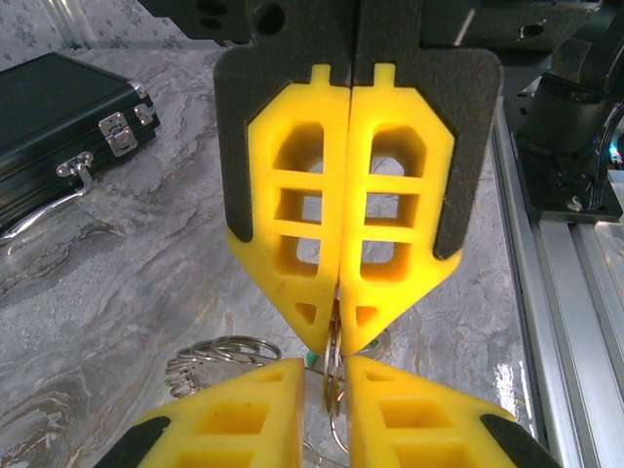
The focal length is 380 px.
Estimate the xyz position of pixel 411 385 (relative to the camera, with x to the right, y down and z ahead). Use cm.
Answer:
(1.8, 2.9, 7.4)

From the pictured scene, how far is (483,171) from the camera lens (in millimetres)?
364

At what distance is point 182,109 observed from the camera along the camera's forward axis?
487mm

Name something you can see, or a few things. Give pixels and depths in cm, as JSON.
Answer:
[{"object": "metal rail", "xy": [556, 293], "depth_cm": 27.1}, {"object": "black case", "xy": [49, 128], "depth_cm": 34.7}]

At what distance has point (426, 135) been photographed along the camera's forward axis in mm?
71

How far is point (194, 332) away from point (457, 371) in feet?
0.586

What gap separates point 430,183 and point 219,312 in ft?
0.773

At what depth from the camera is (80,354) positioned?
0.871ft

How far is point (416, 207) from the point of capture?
0.252 ft

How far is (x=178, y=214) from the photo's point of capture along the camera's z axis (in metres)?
0.355

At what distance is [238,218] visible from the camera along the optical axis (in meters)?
0.082

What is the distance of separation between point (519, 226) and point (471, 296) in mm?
87

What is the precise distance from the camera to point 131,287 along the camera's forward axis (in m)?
0.302

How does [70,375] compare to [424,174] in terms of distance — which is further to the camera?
[70,375]

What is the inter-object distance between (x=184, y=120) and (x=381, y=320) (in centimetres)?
45.0

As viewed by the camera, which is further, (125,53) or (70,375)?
(125,53)

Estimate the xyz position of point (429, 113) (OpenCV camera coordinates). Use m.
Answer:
(0.020, -0.022, 0.069)

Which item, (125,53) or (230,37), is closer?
(230,37)
